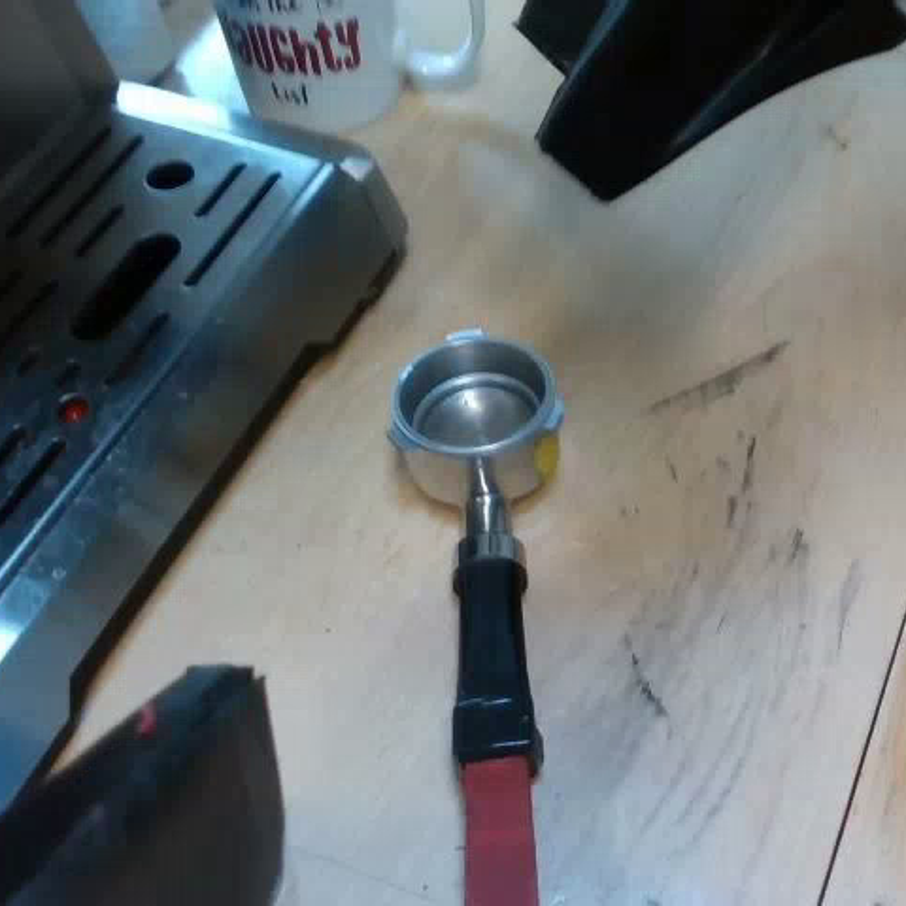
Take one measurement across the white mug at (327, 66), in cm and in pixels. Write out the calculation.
Actual span ≈ 11.3 cm
Endpoints: (234, 66), (476, 66)
Span in pixels = 476 − 234 = 242 px
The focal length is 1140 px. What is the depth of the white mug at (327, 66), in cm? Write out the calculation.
Distance from the camera = focal length × actual span / span in pixels = 1140 × 11.3 / 242 = 53.2 cm
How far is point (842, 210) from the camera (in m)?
0.515
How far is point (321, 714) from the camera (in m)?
0.382
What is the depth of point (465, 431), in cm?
42.8
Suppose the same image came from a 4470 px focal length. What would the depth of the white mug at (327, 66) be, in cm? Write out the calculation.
Distance from the camera = focal length × actual span / span in pixels = 4470 × 11.3 / 242 = 208.7 cm
